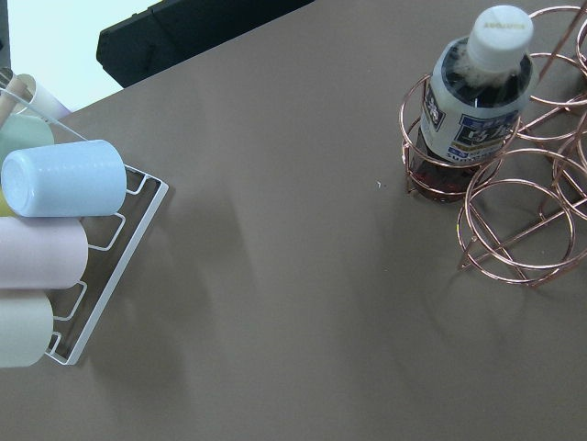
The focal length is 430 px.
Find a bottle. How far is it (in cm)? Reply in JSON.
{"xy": [483, 78], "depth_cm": 24.3}
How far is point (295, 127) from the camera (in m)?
0.486
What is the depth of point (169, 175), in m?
0.512
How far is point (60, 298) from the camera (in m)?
0.496
